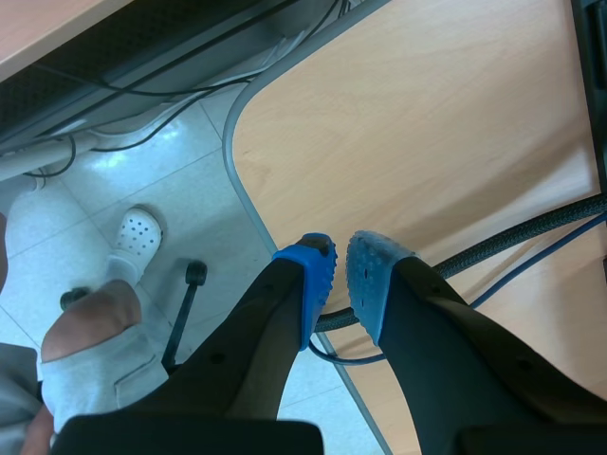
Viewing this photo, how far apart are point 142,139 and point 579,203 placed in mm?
917

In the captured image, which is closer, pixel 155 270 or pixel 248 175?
pixel 248 175

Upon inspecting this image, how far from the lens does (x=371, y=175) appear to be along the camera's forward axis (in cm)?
26.2

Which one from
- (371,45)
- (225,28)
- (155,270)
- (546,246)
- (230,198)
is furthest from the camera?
(155,270)

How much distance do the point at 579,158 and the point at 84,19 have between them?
0.346m

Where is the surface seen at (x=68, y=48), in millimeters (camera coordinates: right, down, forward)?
(-236, -185, 366)

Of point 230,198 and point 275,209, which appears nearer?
point 275,209

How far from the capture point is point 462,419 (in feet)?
0.231

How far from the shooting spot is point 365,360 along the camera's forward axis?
1.022ft

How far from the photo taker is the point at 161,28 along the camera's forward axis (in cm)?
36.8

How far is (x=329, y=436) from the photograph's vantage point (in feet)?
4.339

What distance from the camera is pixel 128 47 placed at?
37.7 centimetres

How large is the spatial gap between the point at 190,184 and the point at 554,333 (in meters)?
0.858

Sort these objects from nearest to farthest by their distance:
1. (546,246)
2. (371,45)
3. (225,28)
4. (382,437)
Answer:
(371,45)
(546,246)
(382,437)
(225,28)

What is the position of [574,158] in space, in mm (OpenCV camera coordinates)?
(187, -53, 258)

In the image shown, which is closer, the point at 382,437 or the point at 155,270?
the point at 382,437

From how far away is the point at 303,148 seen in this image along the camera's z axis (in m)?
0.254

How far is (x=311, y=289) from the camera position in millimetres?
106

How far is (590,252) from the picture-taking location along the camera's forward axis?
284mm

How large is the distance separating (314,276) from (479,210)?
0.691 feet

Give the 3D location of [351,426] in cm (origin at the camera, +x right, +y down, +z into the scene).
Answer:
(15.7, 67.3, 130.1)

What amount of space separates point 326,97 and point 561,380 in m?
0.215

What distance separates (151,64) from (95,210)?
720 mm
